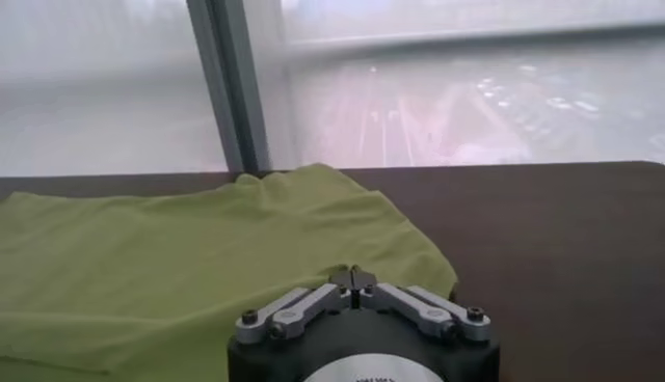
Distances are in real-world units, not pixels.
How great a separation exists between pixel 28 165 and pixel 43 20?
0.331 metres

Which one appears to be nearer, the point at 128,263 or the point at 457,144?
the point at 128,263

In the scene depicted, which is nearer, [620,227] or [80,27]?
[620,227]

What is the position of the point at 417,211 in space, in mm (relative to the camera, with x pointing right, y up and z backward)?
(98, -17, -412)

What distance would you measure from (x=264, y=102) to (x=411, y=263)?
0.497 meters

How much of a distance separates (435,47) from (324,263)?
0.451 metres

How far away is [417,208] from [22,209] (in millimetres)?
569

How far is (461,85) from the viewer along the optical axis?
2.009 feet

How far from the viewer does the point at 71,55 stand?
670mm

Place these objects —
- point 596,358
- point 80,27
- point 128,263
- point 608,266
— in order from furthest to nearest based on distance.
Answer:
point 80,27
point 128,263
point 608,266
point 596,358

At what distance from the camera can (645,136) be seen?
590mm

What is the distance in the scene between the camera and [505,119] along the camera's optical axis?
62.5 centimetres

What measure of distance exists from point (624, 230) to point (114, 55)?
85.5 centimetres

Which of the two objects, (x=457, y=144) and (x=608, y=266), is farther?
(x=457, y=144)

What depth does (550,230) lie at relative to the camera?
0.356 meters

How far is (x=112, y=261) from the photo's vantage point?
0.374 metres

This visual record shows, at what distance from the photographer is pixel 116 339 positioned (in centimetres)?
26.1

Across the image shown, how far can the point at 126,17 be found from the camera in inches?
24.97

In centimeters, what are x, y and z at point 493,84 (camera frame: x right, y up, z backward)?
(27.9, 19.9, -60.1)

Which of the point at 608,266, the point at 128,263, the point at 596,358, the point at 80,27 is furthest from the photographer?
the point at 80,27

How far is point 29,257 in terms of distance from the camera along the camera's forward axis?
1.298 ft

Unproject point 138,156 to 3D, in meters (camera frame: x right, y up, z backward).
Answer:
(-0.436, 0.091, -0.754)

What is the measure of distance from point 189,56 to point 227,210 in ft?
1.259
